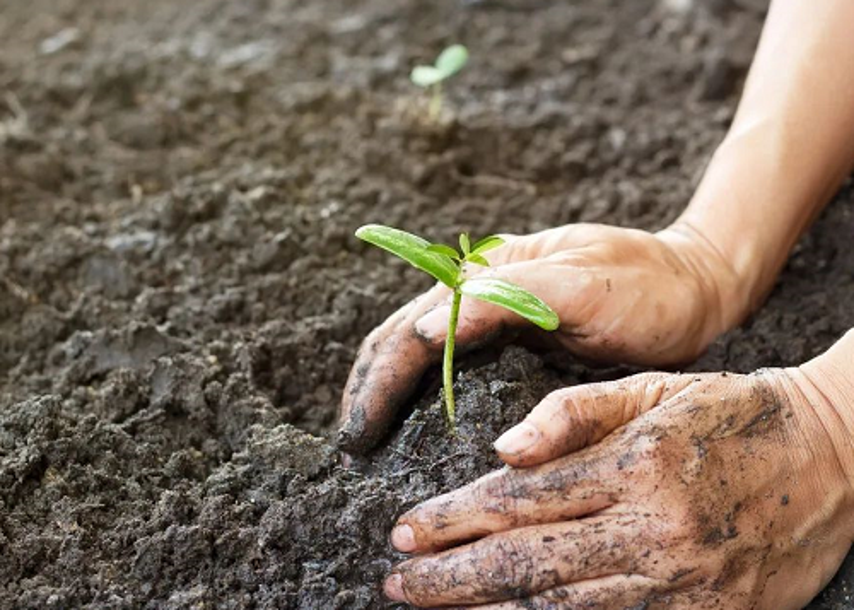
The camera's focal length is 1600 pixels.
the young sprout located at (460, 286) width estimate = 6.2 centimetres
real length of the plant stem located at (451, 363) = 4.2 centimetres
